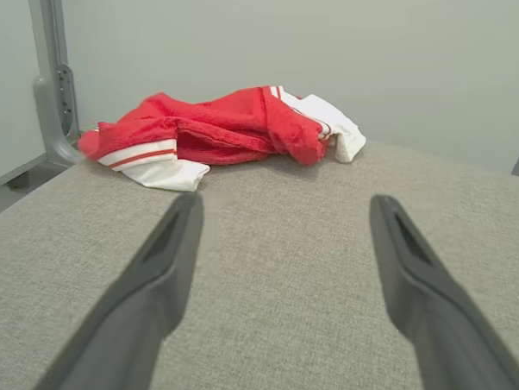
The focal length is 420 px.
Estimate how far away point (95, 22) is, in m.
0.889
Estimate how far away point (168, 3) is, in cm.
81.9
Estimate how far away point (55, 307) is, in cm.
24.7
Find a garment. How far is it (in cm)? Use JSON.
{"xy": [176, 136], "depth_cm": 35.2}
